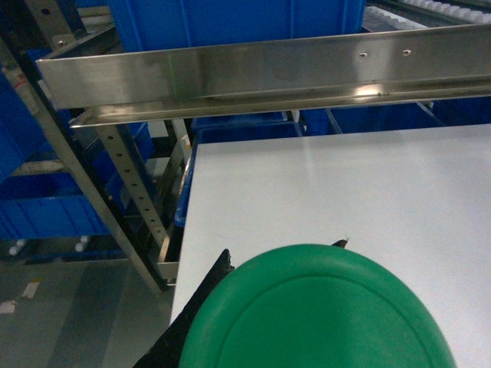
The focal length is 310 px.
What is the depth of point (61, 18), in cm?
49.0
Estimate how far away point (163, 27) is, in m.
0.40
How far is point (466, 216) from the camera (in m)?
0.42
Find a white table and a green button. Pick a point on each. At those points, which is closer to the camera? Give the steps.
White table: at (344, 184), depth ≈ 47.8 cm
Green button: at (314, 318), depth ≈ 7.3 cm
Comparison: 7.3 < 47.8
Closer: green button
